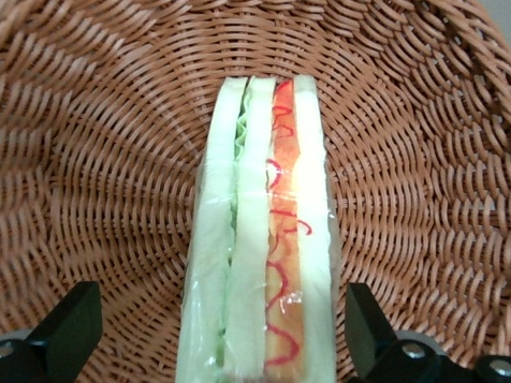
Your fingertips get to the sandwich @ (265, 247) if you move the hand 15 mm to the right, 23 mm up and 14 mm back.
